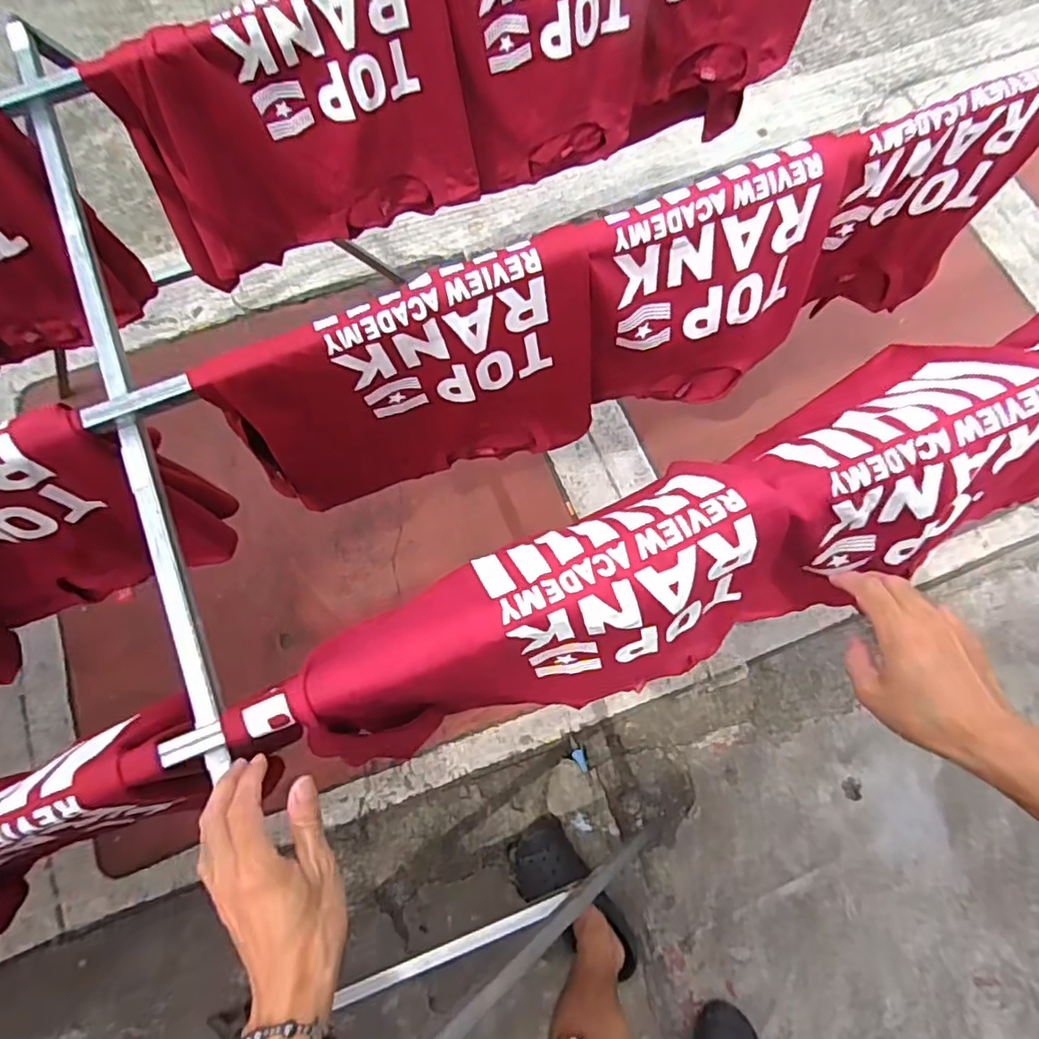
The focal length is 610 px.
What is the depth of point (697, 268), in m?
0.71
